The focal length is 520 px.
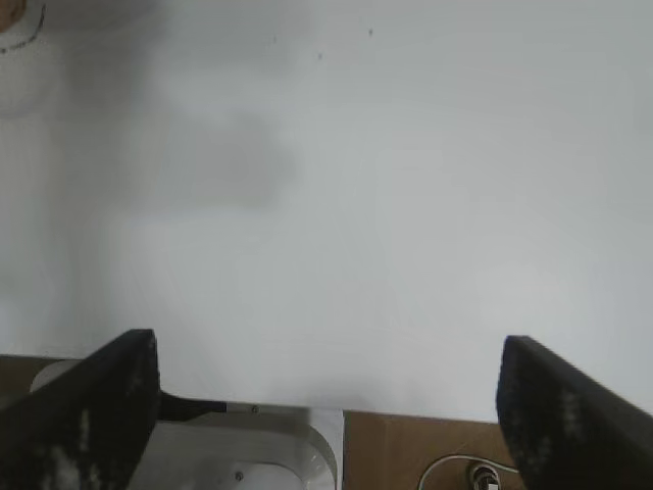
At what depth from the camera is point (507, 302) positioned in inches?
13.54

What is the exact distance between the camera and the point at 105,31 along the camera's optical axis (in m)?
0.365

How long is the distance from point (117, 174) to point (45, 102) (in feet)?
0.235

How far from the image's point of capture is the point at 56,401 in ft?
0.279

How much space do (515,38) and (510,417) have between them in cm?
29.4

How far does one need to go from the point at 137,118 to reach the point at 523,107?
0.851ft

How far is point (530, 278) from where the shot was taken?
34.3cm

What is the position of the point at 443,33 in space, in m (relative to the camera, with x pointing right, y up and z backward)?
(0.075, 0.132, -0.347)

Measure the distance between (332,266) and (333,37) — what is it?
0.154 metres

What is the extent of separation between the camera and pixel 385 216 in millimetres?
350

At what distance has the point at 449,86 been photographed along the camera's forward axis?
1.138 feet

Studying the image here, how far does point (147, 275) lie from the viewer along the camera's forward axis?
361 mm

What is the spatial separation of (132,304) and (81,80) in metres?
0.159

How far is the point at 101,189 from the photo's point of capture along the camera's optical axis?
0.364m

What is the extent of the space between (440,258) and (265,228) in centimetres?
11.9

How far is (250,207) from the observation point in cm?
35.6

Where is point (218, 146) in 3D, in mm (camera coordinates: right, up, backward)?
(-76, 60, -358)

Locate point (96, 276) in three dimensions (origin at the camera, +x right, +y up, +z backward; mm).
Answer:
(-161, -29, -364)
